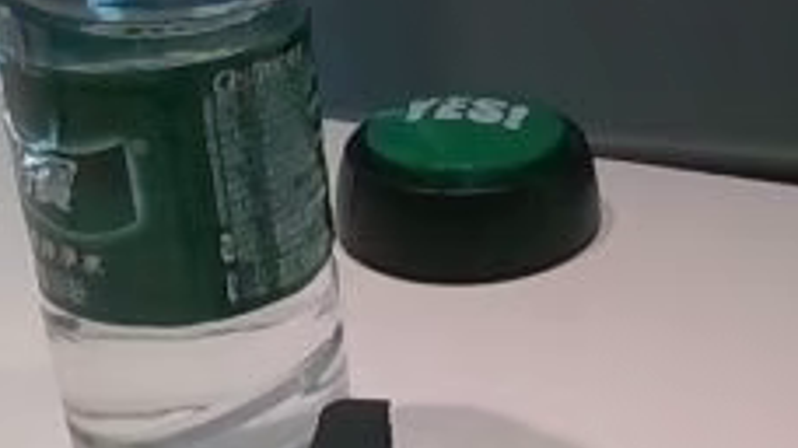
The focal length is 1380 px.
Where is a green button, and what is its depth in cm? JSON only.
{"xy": [449, 138], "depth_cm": 43.3}
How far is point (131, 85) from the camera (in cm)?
24.7
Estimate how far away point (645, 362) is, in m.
0.387
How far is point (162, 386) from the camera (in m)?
0.275
